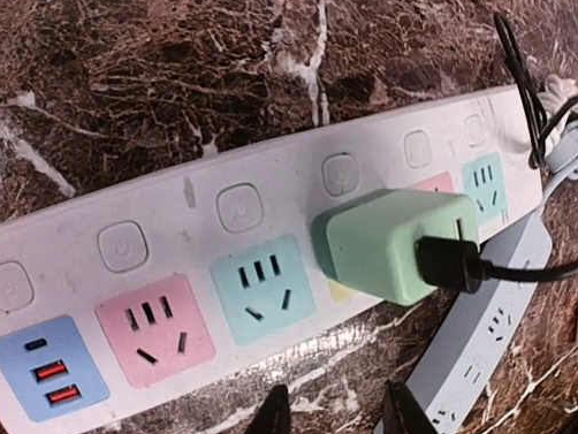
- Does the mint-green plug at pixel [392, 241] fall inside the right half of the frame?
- Yes.
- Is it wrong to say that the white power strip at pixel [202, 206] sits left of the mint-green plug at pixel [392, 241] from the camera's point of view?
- No.
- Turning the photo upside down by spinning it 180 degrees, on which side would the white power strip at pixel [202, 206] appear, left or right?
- Right.
